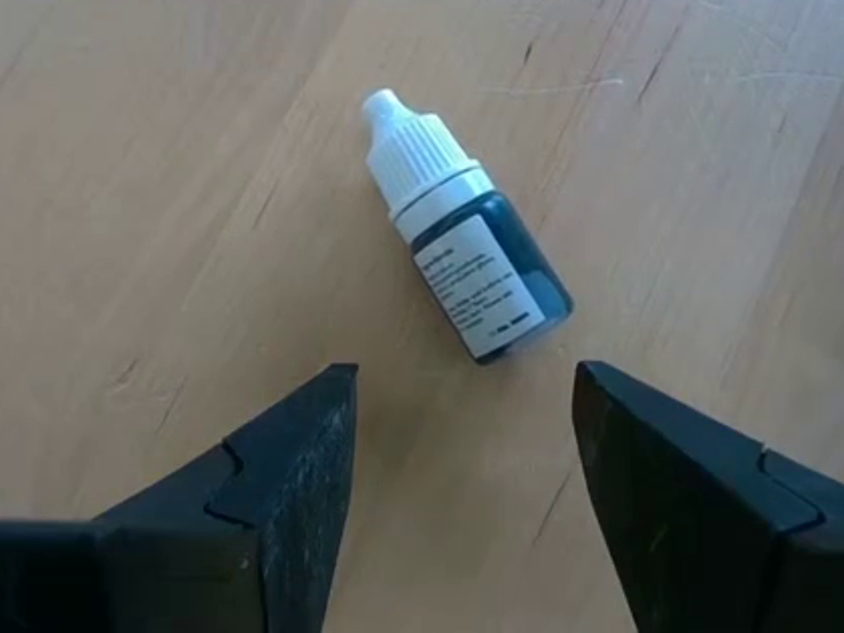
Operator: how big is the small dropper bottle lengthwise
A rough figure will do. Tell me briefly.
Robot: The length of the small dropper bottle is about 0.05 meters.
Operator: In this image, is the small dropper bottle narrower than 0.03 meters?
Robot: Yes.
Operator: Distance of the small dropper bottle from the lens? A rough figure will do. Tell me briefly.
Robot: The distance between the lens and the small dropper bottle is 0.11 meters.
